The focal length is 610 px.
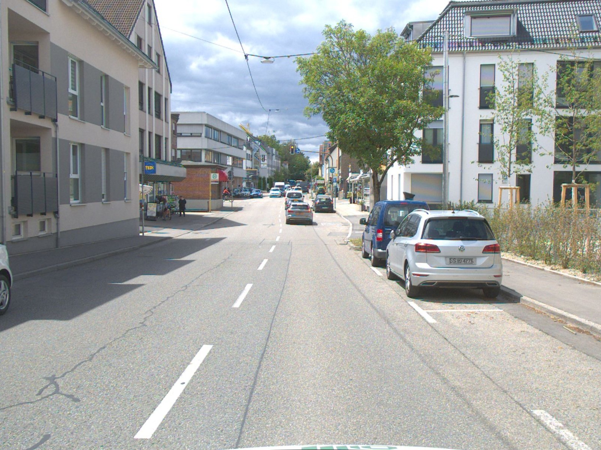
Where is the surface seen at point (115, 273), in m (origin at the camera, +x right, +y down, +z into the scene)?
(-4.46, 1.11, 14.81)

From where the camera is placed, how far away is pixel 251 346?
23.4 feet

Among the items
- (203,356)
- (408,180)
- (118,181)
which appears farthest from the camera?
(408,180)

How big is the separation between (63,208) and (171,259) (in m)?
4.93

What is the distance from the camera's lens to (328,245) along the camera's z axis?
82.3 ft

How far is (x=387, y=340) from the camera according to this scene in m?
7.59

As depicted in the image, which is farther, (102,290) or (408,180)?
(408,180)

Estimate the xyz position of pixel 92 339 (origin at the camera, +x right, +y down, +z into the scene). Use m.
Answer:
(-2.48, 1.31, 7.31)

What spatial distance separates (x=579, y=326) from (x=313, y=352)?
13.3ft

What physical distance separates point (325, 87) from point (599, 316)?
1621 cm

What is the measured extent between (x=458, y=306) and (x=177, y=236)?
73.8 ft

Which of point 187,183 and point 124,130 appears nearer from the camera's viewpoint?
point 124,130

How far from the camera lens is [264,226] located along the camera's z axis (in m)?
38.3

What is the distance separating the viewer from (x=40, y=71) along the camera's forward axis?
64.4ft

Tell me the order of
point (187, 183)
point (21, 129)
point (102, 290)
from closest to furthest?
point (102, 290)
point (21, 129)
point (187, 183)

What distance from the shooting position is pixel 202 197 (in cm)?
6010

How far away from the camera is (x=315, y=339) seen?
7620mm

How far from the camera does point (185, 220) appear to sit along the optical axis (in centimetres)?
4360

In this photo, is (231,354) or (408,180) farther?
(408,180)

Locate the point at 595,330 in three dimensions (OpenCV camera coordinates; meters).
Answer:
(3.94, 1.34, 7.99)

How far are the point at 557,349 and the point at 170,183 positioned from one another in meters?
45.1

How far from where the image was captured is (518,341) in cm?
757

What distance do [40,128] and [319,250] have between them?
10.2 metres
